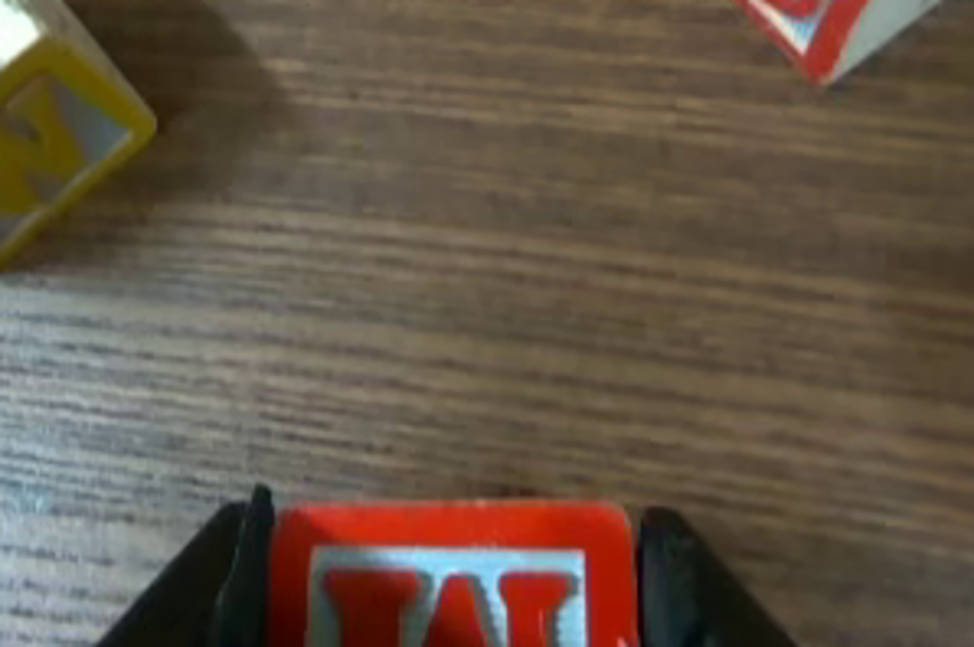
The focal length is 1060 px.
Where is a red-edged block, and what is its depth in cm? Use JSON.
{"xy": [455, 625], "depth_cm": 8.2}
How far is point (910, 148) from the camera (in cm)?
12.3
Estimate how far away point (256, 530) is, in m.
0.087
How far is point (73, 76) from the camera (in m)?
0.117
